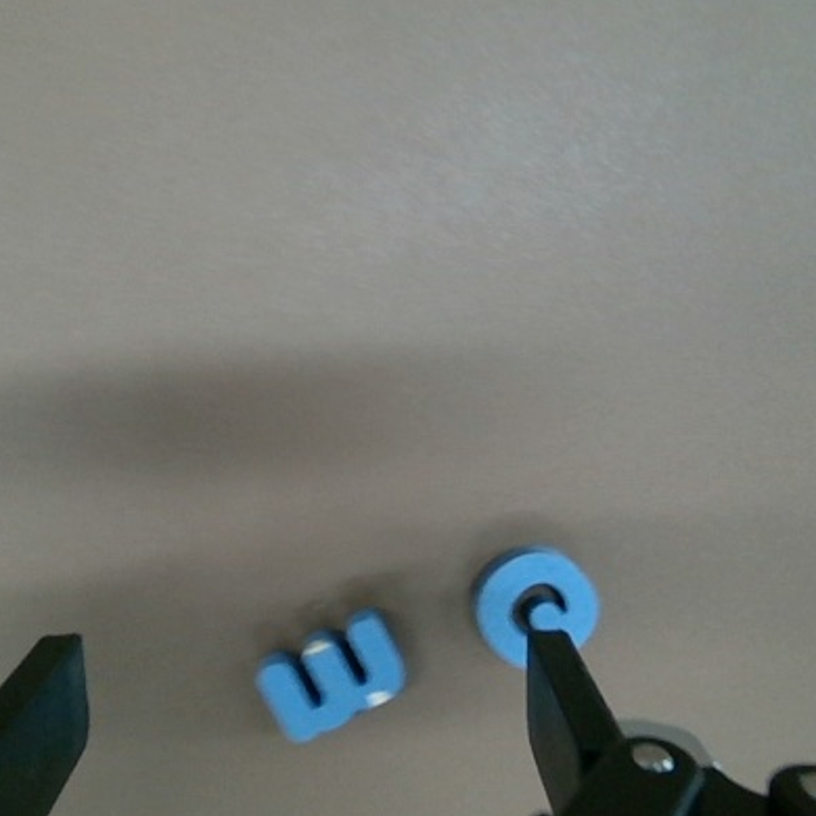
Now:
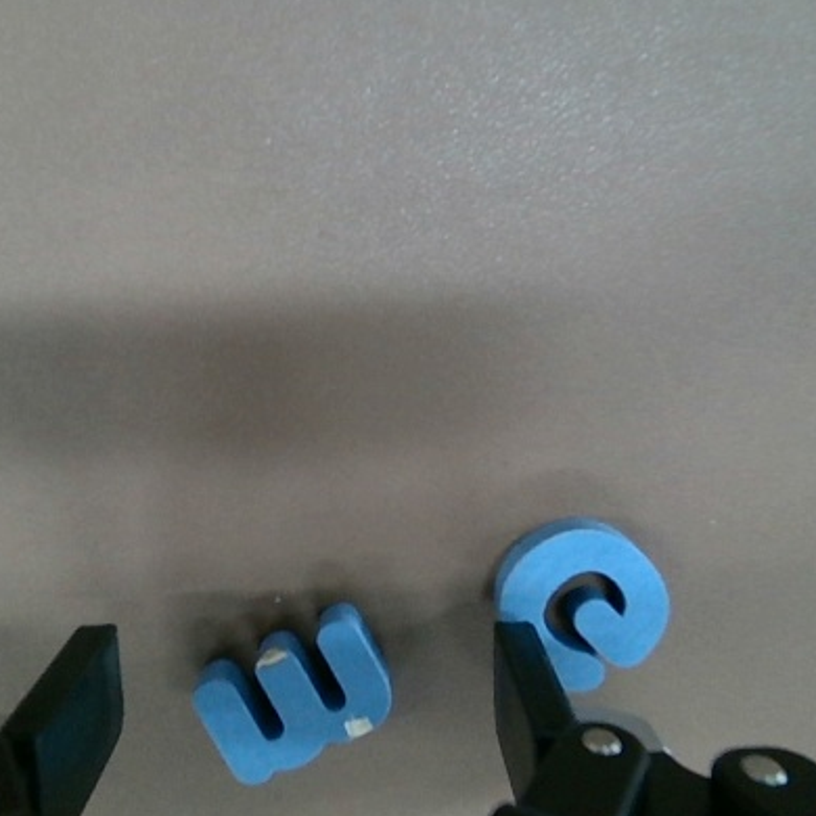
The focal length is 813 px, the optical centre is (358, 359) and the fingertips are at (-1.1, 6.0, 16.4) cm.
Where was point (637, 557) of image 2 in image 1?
[576, 573]
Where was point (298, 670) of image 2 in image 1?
[332, 656]
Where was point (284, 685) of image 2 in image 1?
[322, 667]
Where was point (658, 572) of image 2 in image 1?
[591, 584]
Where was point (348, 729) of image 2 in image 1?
[371, 699]
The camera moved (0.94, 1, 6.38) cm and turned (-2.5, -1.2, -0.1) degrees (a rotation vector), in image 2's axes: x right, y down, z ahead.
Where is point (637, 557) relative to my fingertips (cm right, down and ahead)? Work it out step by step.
Same point in image 1: (576, 573)
Lens distortion: small
With the camera's turn undone = (576, 573) rotated by (2.5, 1.2, 0.1) degrees = (592, 537)
Parallax in x = 592 - 637 = -45 px
Pixels from centre = 592 - 358 = 234 px
Depth = (focal length * move right - pixels from centre * move ahead) / parallax = (813 * 0.94 - 234 * 6.38) / (-45) = (764.22 - 1492.92) / (-45) = -728.7 / (-45) = 16.2 cm
Right of the camera = (x - centre x) * depth / focal length = (637 - 358) * 16.2 / 813 = 5.6 cm
Down from the camera = (y - centre y) * depth / focal length = (557 - 359) * 16.2 / 813 = 3.9 cm
From the fingertips = (right, down, depth) - fingertips = (5.6, 3.9, 16.2) - (-1.1, 6.0, 16.4) = (6.7, -2.1, -0.2) cm
Between the fingers? no
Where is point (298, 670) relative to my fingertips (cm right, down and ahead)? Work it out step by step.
Same point in image 1: (332, 656)
Lens distortion: small
With the camera's turn undone = (332, 656) rotated by (2.5, 1.2, 0.1) degrees = (349, 616)
Parallax in y = 616 - 670 = -54 px
Pixels from centre = 616 - 359 = 257 px
Depth = (focal length * move down - pixels from centre * move ahead) / parallax = (813 * 1 - 257 * 6.38) / (-54) = (813 - 1639.66) / (-54) = -826.66 / (-54) = 15.3 cm
Right of the camera = (x - centre x) * depth / focal length = (298 - 358) * 15.3 / 813 = -1.1 cm
Down from the camera = (y - centre y) * depth / focal length = (670 - 359) * 15.3 / 813 = 5.9 cm
From the fingertips = (right, down, depth) - fingertips = (-1.1, 5.9, 15.3) - (-1.1, 6.0, 16.4) = (0.0, -0.1, -1.1) cm
Between the fingers? yes
